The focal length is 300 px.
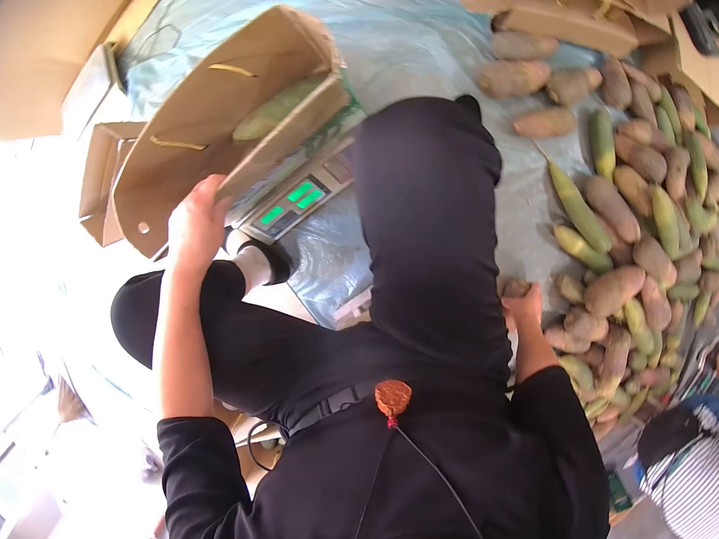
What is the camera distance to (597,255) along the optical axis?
517 mm

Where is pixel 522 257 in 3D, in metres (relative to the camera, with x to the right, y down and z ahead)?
(0.375, -0.030, 0.628)

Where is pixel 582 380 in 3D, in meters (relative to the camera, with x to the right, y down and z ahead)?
(0.588, 0.294, 0.605)

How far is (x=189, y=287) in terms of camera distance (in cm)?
28.9

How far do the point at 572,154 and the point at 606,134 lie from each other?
0.105 m

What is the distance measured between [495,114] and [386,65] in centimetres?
25.6

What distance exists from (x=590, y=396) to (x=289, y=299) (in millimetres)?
909

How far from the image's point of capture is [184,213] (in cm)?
29.9

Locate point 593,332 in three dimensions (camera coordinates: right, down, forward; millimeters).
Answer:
(567, 152, 563)

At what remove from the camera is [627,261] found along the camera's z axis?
1.624 ft

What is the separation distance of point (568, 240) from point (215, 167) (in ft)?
2.548

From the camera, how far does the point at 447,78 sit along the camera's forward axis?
532mm

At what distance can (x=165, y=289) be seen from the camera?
292 millimetres

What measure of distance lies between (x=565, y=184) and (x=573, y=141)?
0.119m

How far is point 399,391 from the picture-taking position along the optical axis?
27.4cm

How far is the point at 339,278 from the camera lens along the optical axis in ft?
2.361

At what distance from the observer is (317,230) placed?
2.261 ft

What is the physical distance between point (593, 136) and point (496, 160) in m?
0.546
